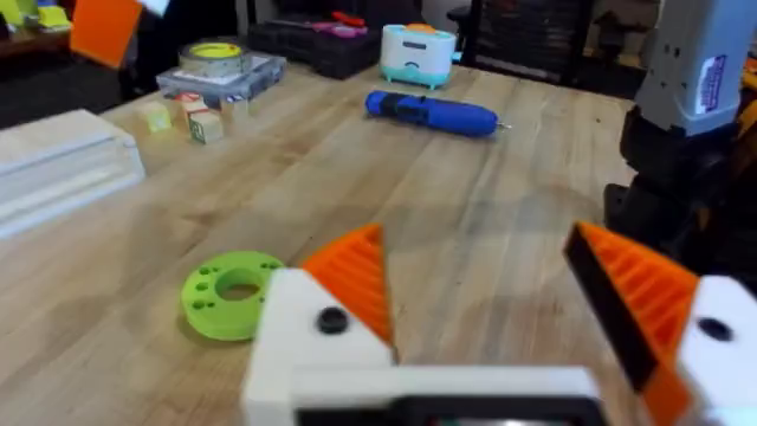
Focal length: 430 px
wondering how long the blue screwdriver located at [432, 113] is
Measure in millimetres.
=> 208 millimetres
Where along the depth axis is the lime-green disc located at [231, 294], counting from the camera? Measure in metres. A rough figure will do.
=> 0.37 metres
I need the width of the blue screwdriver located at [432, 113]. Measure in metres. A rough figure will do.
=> 0.04 metres
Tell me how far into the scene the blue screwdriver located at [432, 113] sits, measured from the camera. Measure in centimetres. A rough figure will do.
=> 65 centimetres
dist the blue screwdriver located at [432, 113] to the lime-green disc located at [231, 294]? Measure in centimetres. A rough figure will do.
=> 41 centimetres
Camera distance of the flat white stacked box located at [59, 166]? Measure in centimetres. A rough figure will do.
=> 45 centimetres
